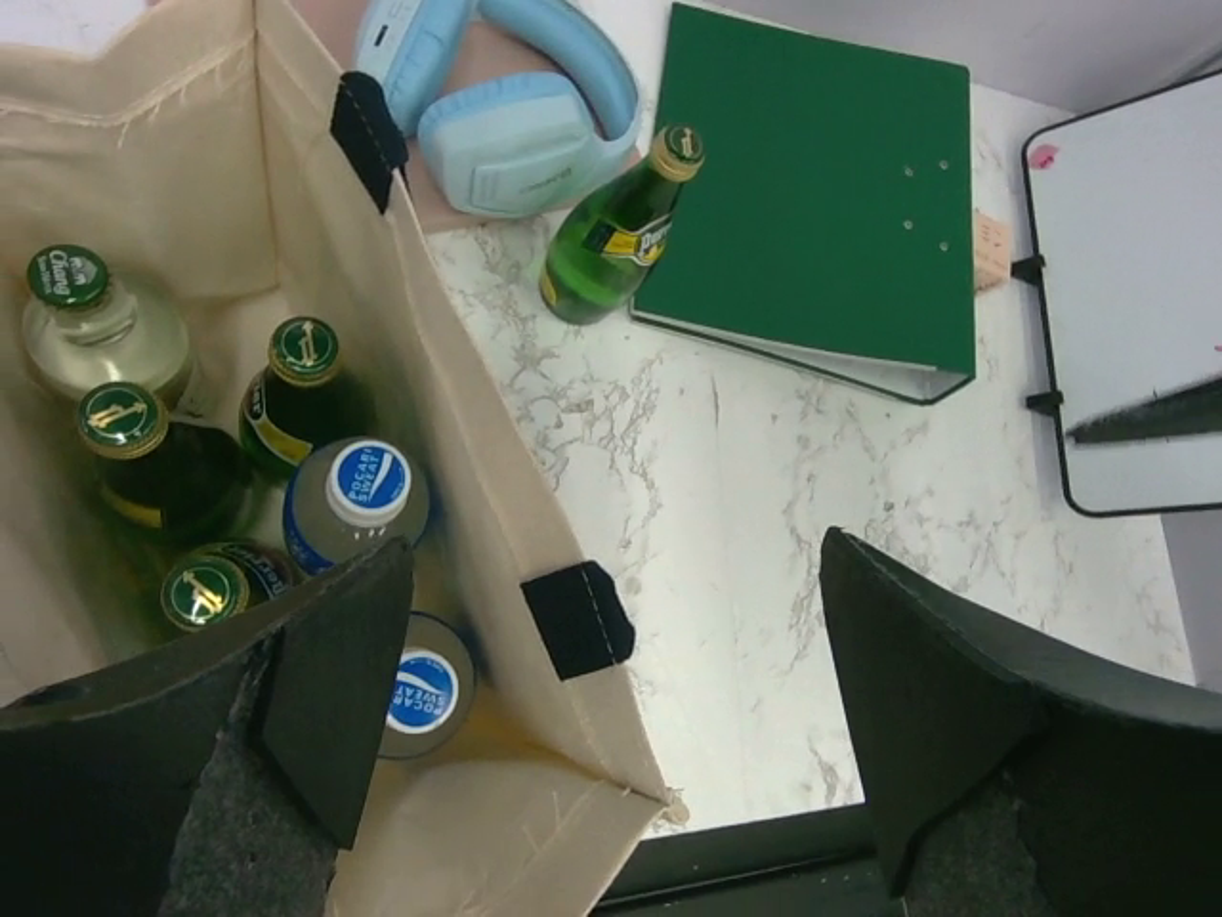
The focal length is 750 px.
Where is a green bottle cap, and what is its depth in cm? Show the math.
Pixel: (69, 277)
Endpoints: (68, 245), (68, 308)
Apparent span = 308 - 245 = 63 px
Real span ~ 2.6 cm
Depth = focal length * real span / apparent span = 750 * 2.6 / 63 = 31.0 cm
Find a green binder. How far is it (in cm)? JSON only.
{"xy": [821, 237], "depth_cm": 61.3}
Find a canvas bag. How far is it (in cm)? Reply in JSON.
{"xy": [180, 151], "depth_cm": 29.4}
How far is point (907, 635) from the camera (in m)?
0.103
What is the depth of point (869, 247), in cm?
61.7
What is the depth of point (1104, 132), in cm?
74.3
